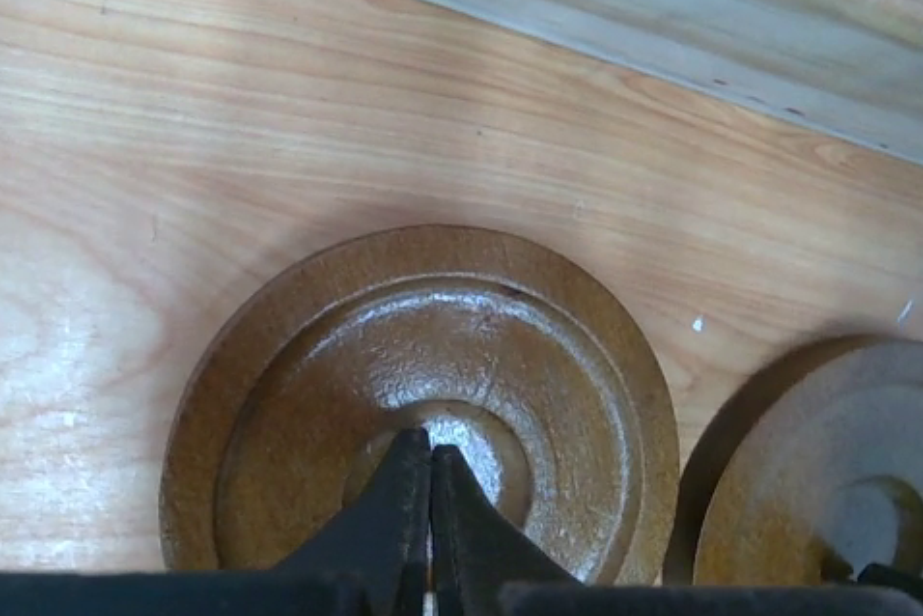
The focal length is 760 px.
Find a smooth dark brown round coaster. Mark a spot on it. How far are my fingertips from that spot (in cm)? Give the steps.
Where the fingertips would meet: pixel (429, 454), depth: about 14.9 cm
Smooth dark brown round coaster: pixel (466, 333), depth: about 15.2 cm
Ahead = object depth - fingertip depth = 15.2 - 14.9 = 0.3 cm
Right of the fingertips: about 0.7 cm
Down from the fingertips: about -2.4 cm
Total distance = sqrt(ahead^2 + right^2 + down^2) = sqrt(0.3^2 + 0.7^2 + (-2.4)^2) = 2.5 cm
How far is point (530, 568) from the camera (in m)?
0.083
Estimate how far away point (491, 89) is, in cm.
15.6
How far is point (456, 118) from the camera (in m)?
0.155
